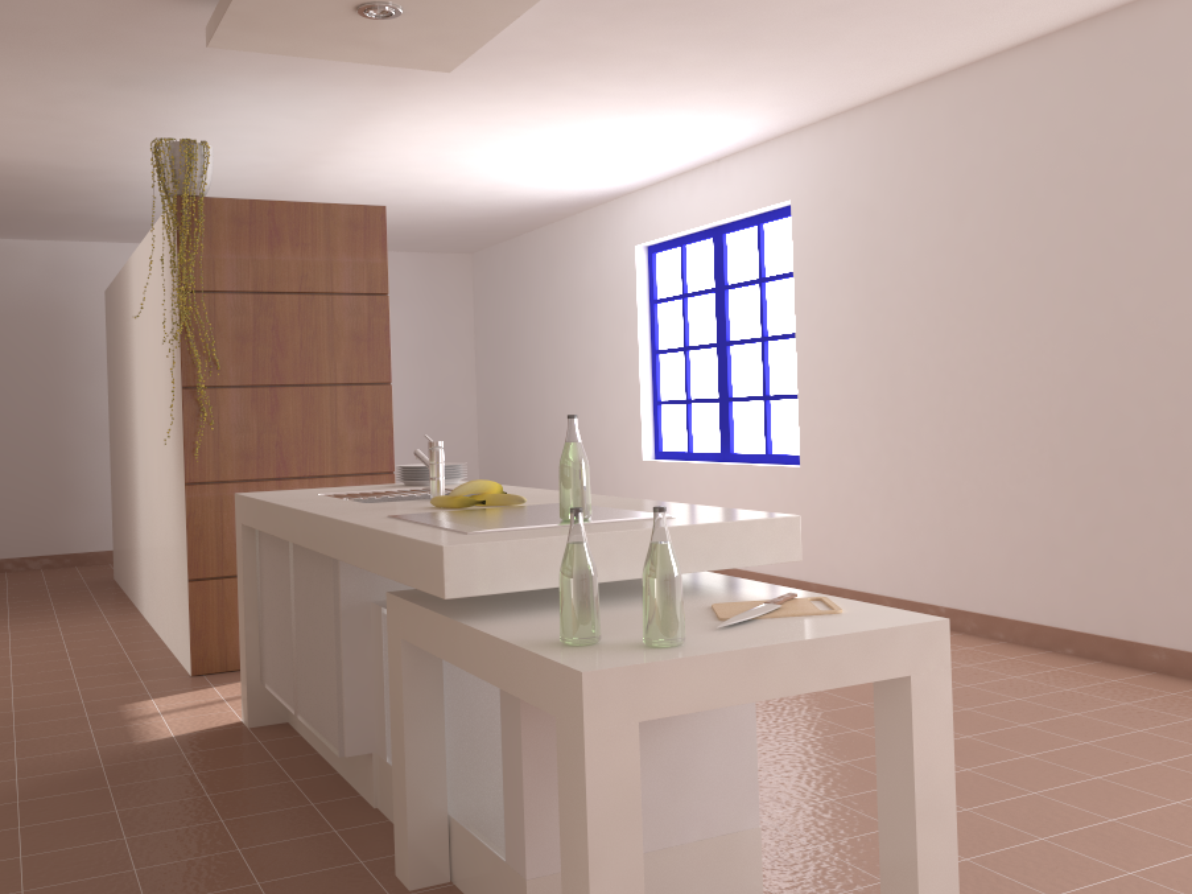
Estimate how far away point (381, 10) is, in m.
3.748
